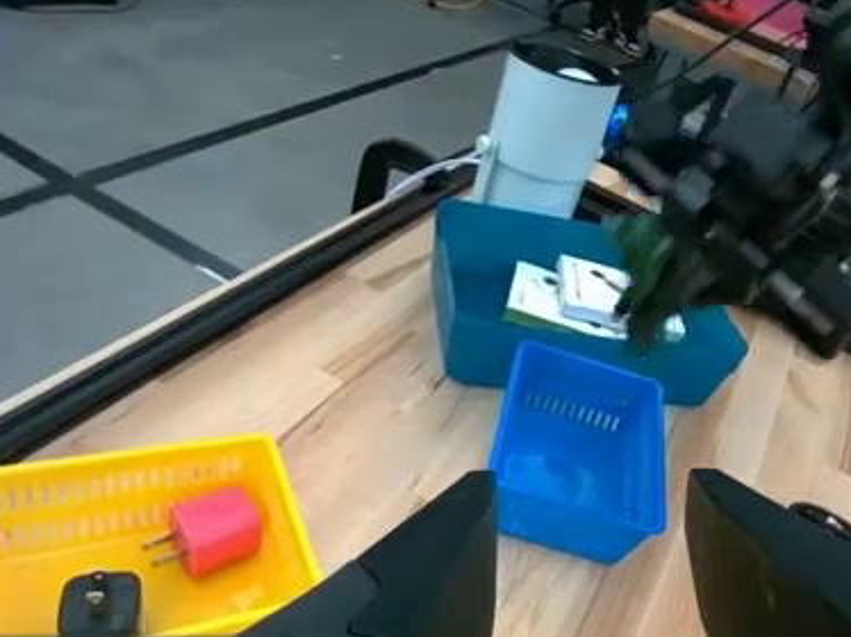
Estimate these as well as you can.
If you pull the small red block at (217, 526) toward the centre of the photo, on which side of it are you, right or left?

Right

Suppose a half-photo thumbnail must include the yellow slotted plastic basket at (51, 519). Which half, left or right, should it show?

Left

